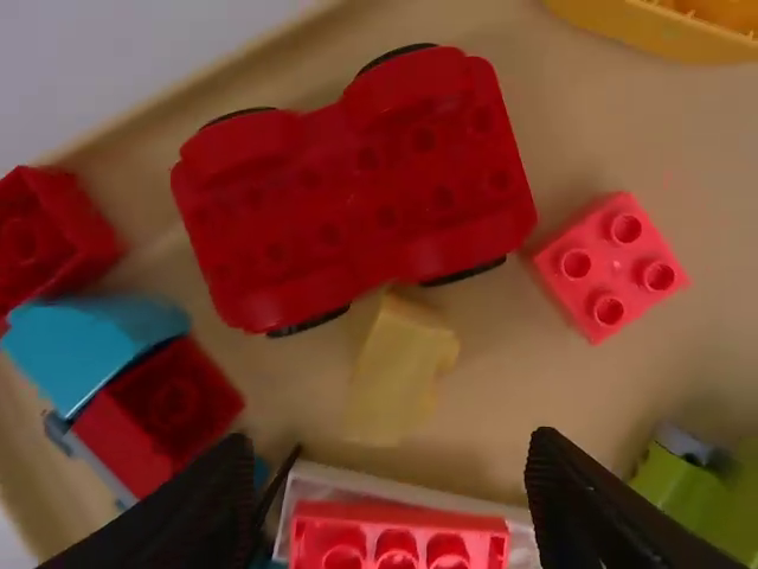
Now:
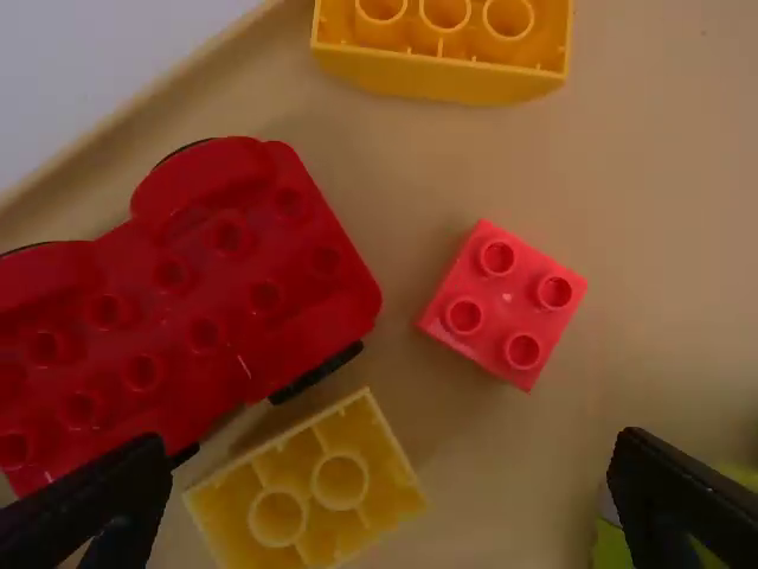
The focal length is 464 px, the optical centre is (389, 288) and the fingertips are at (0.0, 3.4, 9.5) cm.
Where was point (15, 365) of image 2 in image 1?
[231, 209]
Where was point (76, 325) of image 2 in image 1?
[279, 184]
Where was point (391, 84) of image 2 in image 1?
[590, 20]
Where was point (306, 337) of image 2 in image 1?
[467, 240]
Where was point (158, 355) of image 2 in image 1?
[338, 225]
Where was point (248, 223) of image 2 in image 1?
[443, 131]
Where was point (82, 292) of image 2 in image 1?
[291, 159]
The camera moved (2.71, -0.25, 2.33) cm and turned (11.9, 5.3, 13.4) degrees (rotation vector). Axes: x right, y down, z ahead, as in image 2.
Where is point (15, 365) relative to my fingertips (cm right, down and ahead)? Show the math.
Same point in image 1: (231, 209)
Lens distortion: small
With the camera's turn undone = (231, 209) rotated by (-11.9, -5.3, -13.4) degrees = (179, 349)
Shift in x = 179 - 15 = 164 px
Pixels from centre = 179 - 389 = -210 px
Depth = (focal length · move right - pixels from centre · move ahead) / shift = (464 · 2.71 - (-210) · 2.33) / 164 = (1257.44 - (-489.3)) / 164 = 1746.74 / 164 = 10.7 cm
Right of the camera = (x - centre x) · depth / focal length = (15 - 389) · 10.7 / 464 = -8.6 cm
Down from the camera = (y - centre y) · depth / focal length = (365 - 288) · 10.7 / 464 = 1.8 cm
From the fingertips = (right, down, depth) - fingertips = (-8.6, 1.8, 10.7) - (0.0, 3.4, 9.5) = (-8.6, -1.6, 1.2) cm
Between the fingers? no
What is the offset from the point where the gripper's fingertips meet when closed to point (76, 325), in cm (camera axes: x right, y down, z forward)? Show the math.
Same point in image 1: (279, 184)
Lens distortion: small
With the camera's turn undone = (279, 184) rotated by (-11.9, -5.3, -13.4) degrees = (225, 313)
Shift in x = 225 - 76 = 149 px
Pixels from centre = 225 - 389 = -164 px
Depth = (focal length · move right - pixels from centre · move ahead) / shift = (464 · 2.71 - (-164) · 2.33) / 149 = (1257.44 - (-382.12)) / 149 = 1639.56 / 149 = 11.0 cm
Right of the camera = (x - centre x) · depth / focal length = (76 - 389) · 11.0 / 464 = -7.4 cm
Down from the camera = (y - centre y) · depth / focal length = (325 - 288) · 11.0 / 464 = 0.9 cm
From the fingertips = (right, down, depth) - fingertips = (-7.4, 0.9, 11.0) - (0.0, 3.4, 9.5) = (-7.4, -2.5, 1.5) cm
Between the fingers? no
